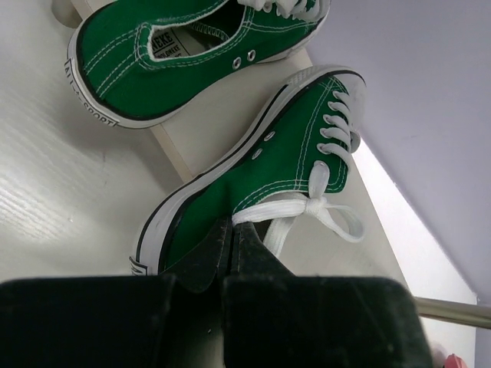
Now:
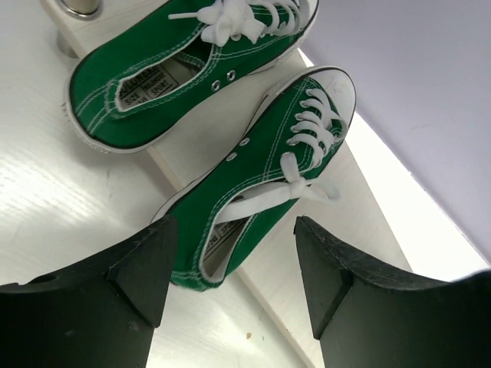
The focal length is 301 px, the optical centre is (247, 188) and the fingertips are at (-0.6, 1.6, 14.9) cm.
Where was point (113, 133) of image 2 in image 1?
[129, 95]
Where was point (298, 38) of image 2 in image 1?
[312, 32]
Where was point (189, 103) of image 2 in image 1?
[210, 76]
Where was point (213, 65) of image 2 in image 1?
[243, 34]
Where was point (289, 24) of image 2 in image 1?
[313, 9]
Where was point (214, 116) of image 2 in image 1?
[219, 105]
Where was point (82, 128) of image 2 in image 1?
[89, 90]
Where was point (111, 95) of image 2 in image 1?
[143, 39]
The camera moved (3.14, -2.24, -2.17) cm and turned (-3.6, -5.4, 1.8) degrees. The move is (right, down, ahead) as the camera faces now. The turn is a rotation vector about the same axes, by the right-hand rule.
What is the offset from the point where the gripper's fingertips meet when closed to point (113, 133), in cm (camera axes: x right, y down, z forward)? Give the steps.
Same point in image 1: (129, 95)
Lens distortion: small
With the camera's turn undone = (129, 95) rotated by (3.6, 5.4, -1.8) degrees = (155, 81)
Disparity in y = 81 - 133 = -52 px
Pixels from centre = 81 - 188 = -107 px
Depth = (focal length * move down - pixels from centre * move ahead) / disparity = (301 * (-2.24) - (-107) * (-2.17)) / (-52) = (-674.24 - 232.19) / (-52) = -906.43 / (-52) = 17.4 cm
Right of the camera = (x - centre x) * depth / focal length = (113 - 247) * 17.4 / 301 = -7.7 cm
Down from the camera = (y - centre y) * depth / focal length = (133 - 188) * 17.4 / 301 = -3.2 cm
From the fingertips = (right, down, depth) - fingertips = (-7.7, -3.2, 17.4) - (-0.6, 1.6, 14.9) = (-7.1, -4.8, 2.5) cm
Between the fingers? no
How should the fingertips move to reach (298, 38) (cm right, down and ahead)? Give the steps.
Same point in image 1: (312, 32)
Lens distortion: small
With the camera's turn undone = (312, 32) rotated by (3.6, 5.4, -1.8) degrees = (340, 0)
Disparity in x = 340 - 298 = 42 px
Pixels from centre = 340 - 247 = 93 px
Depth = (focal length * move right - pixels from centre * move ahead) / disparity = (301 * 3.14 - 93 * (-2.17)) / 42 = (945.14 - (-201.81)) / 42 = 1146.95 / 42 = 27.3 cm
Right of the camera = (x - centre x) * depth / focal length = (298 - 247) * 27.3 / 301 = 4.6 cm
Down from the camera = (y - centre y) * depth / focal length = (38 - 188) * 27.3 / 301 = -13.6 cm
From the fingertips = (right, down, depth) - fingertips = (4.6, -13.6, 27.3) - (-0.6, 1.6, 14.9) = (5.2, -15.2, 12.4) cm
Between the fingers? no
